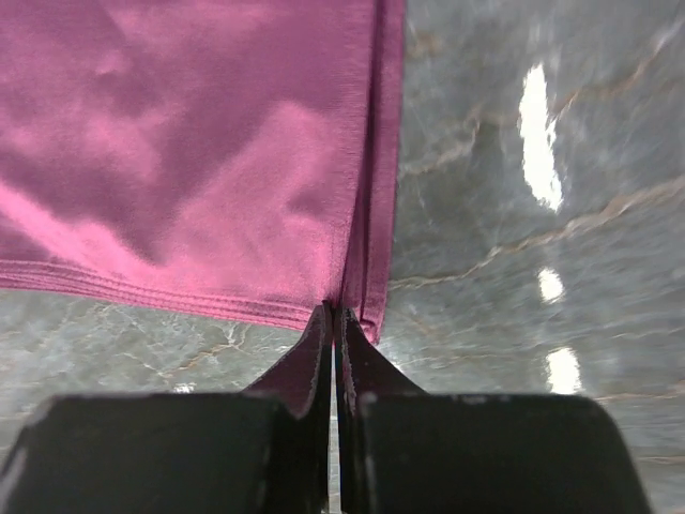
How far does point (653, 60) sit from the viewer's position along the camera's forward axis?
0.105 m

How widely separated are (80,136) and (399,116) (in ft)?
0.398

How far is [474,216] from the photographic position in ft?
0.440

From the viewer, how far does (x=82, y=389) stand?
0.237m

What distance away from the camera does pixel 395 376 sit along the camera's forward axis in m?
0.086

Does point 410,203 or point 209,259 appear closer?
point 410,203

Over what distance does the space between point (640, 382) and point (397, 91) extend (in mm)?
129

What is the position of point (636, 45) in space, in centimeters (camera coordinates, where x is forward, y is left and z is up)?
(10.4, -7.4, 5.3)

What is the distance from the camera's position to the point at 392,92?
12.3 centimetres

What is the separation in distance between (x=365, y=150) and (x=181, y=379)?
0.151 m

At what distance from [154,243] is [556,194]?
14.7 centimetres

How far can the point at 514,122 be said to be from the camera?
0.119 metres

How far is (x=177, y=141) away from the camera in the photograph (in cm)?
14.7

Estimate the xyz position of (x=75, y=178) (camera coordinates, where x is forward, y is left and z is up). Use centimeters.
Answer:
(16.6, 10.6, 3.2)

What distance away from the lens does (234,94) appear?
0.134 metres

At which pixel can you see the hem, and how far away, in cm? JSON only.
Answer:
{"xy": [280, 311], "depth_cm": 16.6}

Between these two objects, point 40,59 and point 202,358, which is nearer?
point 40,59

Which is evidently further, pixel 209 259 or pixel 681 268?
pixel 209 259
